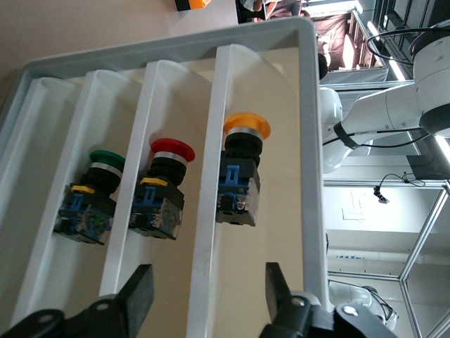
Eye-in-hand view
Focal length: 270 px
(1) If the green button at pixel (95, 204) is tapped gently on its right side as the camera sees it, so it shifts a bit, are the red button at pixel (163, 193) and the green button at pixel (95, 204) further apart or closer together afterwards?
Solution: further apart
(2) Turn this photo upside down. Is the gripper then to the right or left of the green button at pixel (95, 204)?
Solution: left
